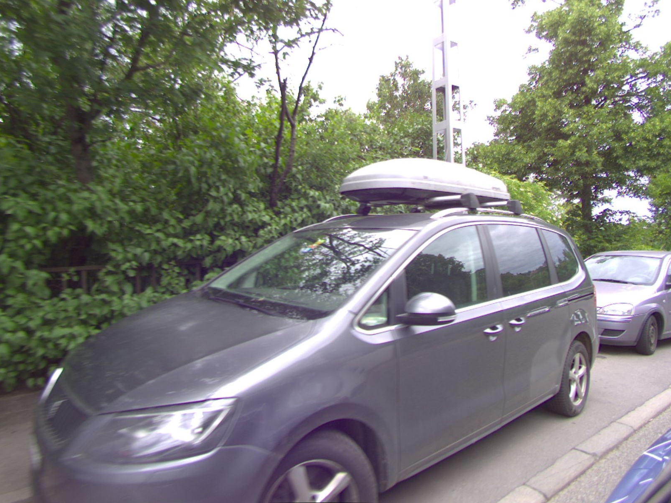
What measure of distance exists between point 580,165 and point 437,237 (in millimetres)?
13050

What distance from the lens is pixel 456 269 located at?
112 inches

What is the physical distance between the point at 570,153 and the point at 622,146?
155 centimetres

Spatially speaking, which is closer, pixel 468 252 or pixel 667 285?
pixel 468 252

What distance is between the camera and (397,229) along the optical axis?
3101mm

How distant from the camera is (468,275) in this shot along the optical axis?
9.41 feet

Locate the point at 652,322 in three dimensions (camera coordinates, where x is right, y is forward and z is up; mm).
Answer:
(4288, 5780, -918)

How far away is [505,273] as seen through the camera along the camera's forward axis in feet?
9.92

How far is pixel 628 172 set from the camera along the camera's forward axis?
16089mm

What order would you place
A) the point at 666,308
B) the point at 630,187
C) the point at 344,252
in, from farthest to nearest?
the point at 630,187 > the point at 666,308 > the point at 344,252

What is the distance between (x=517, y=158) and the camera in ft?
52.5

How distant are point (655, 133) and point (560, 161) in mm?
2989

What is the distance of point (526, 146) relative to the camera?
14795mm

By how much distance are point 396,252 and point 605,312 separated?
4972 millimetres

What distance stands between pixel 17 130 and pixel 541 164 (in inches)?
606

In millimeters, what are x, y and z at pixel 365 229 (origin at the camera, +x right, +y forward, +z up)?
(206, 2821, 140)

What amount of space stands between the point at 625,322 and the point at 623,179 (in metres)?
12.8

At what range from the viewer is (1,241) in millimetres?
3085

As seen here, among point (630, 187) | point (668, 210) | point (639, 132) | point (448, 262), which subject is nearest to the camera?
point (448, 262)

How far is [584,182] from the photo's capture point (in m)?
13.7

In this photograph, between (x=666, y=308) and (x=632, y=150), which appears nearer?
(x=666, y=308)

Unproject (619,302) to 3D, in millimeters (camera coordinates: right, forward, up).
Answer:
(3932, 5891, -679)

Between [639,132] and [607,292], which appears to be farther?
[639,132]
